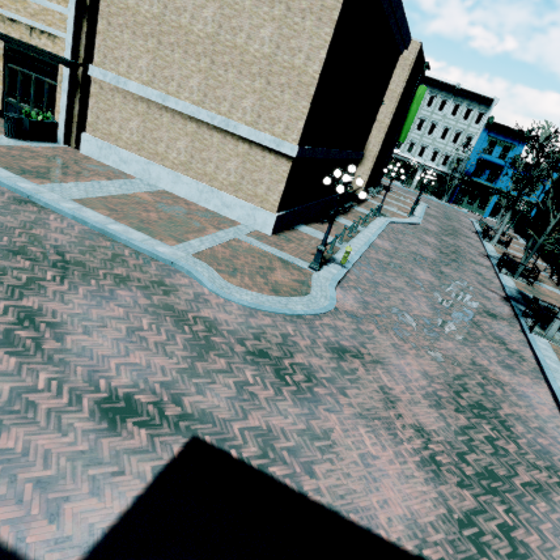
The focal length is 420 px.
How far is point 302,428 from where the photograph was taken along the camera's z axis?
24.0 feet

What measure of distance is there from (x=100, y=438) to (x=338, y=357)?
5.72 m

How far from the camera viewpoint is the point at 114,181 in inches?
661

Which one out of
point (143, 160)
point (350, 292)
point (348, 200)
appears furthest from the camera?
point (348, 200)

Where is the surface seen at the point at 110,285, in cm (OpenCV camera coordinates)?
(-386, 18, 981)

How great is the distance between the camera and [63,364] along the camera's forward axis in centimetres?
704

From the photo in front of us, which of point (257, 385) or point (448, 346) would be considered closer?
point (257, 385)

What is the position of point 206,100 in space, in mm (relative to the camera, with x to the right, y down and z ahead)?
(-2751, -6736, 16537)

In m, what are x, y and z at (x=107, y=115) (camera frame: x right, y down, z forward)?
(-7.07, -6.71, 18.22)

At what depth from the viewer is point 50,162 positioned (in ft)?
53.8

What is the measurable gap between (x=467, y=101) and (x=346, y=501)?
59376 mm

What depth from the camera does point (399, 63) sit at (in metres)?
32.8

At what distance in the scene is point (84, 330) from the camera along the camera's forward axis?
803cm

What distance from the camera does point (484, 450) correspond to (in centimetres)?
835

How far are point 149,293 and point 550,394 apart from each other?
1164 cm

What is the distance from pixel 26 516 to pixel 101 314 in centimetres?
450

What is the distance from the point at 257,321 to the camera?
34.2ft

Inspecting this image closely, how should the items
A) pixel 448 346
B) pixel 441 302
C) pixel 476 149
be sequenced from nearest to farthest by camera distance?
pixel 448 346 → pixel 441 302 → pixel 476 149

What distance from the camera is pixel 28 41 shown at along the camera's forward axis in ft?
61.0

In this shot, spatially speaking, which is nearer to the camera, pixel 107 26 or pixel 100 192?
pixel 100 192

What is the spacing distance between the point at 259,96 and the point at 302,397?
11.8m

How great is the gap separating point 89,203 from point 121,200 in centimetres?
134

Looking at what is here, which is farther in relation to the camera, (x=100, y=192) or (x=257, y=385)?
(x=100, y=192)
